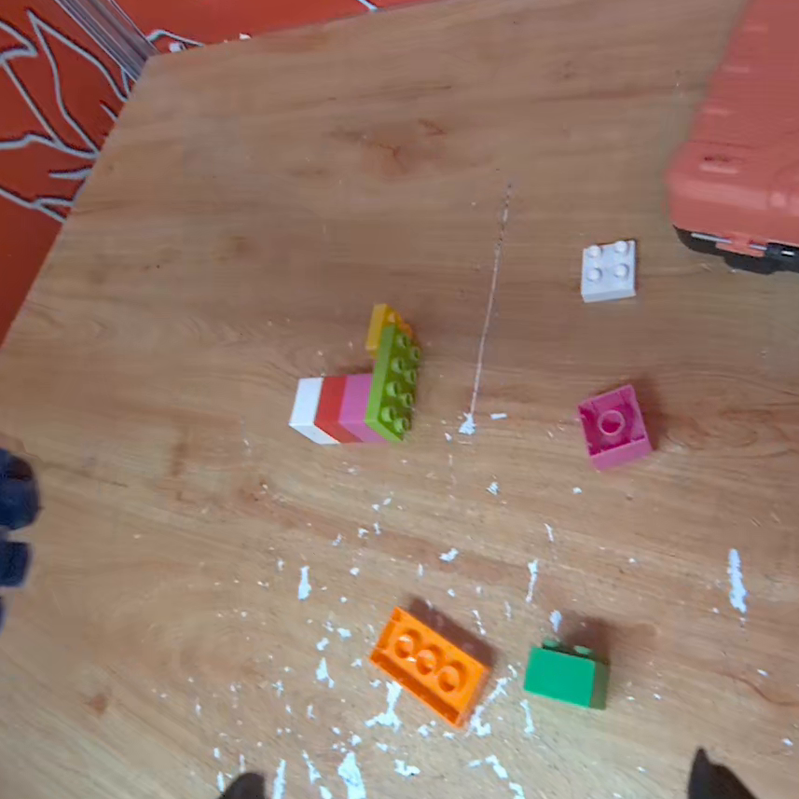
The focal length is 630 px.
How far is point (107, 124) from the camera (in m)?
0.78
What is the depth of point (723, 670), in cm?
29.0
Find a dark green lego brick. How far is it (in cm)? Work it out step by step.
Location: (565, 675)
Endpoints: (529, 663), (607, 683)
Span in the image = √((607 - 529)² + (683 - 663)²) = 81 px
Actual span ≈ 3.6 cm
Depth = focal length · actual span / span in the image = 630 · 3.6 / 81 = 28.0 cm
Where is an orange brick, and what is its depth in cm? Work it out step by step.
Location: (416, 655)
Endpoints: (381, 636), (474, 699)
Span in the image = √((474 - 381)² + (699 - 636)²) = 112 px
Actual span ≈ 6.3 cm
Depth = focal length · actual span / span in the image = 630 · 6.3 / 112 = 35.4 cm
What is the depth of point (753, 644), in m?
0.29
